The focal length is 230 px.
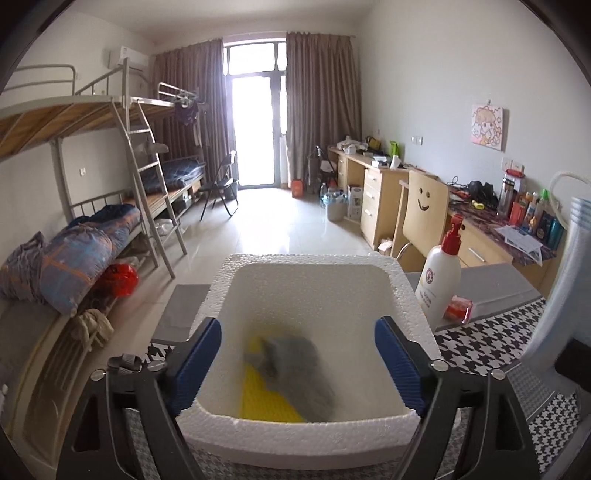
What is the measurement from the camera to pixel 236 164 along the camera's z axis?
11.201ft

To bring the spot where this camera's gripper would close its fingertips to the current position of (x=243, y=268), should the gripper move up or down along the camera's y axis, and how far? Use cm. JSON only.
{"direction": "up", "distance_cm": 2.4}

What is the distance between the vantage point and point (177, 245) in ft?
6.917

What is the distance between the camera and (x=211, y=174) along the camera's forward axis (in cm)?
323.5

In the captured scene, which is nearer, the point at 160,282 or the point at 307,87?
the point at 160,282

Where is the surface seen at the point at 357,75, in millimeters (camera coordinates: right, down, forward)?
(960, -2893, 2673)

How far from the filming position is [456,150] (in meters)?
1.300

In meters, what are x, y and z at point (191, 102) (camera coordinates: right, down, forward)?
(-1.258, -1.843, 2.023)

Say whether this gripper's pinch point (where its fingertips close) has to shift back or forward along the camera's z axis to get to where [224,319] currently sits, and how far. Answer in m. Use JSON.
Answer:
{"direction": "forward", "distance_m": 0.040}

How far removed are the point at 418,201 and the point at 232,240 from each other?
171.2 centimetres

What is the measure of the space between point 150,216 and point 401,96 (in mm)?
2683

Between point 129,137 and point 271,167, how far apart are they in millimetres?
2629

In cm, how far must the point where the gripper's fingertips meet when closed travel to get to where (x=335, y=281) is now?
9.7

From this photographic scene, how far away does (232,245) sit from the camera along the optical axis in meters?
2.118

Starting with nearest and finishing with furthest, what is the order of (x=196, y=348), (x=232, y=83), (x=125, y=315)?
(x=196, y=348), (x=125, y=315), (x=232, y=83)

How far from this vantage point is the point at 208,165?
3164 millimetres

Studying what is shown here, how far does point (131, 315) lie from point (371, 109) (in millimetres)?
3673

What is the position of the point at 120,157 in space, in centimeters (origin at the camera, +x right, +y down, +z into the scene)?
(-235.5, -132.1, 212.3)

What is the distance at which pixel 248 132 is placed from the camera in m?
3.201

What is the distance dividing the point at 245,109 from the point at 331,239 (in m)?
2.583

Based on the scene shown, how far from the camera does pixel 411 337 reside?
138 millimetres

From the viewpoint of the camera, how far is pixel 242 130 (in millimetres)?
3179

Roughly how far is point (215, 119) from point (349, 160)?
7.072 feet

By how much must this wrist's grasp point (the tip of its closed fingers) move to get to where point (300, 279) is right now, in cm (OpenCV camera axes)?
(0.4, -1.3, 8.9)

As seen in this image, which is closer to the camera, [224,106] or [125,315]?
[125,315]

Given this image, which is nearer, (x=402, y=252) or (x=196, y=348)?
(x=196, y=348)

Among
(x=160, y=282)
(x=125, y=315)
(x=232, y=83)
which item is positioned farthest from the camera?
(x=232, y=83)
